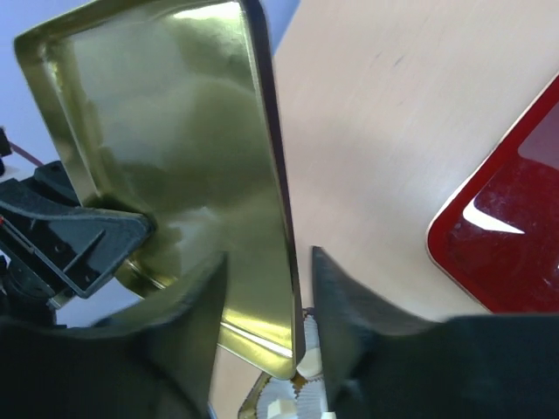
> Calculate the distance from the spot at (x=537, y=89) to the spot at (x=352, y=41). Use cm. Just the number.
24
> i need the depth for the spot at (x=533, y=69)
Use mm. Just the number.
289
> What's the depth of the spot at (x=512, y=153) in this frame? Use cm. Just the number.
29
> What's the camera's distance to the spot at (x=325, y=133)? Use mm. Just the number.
454
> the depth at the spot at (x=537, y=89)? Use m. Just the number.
0.28
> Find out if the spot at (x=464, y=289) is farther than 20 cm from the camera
yep
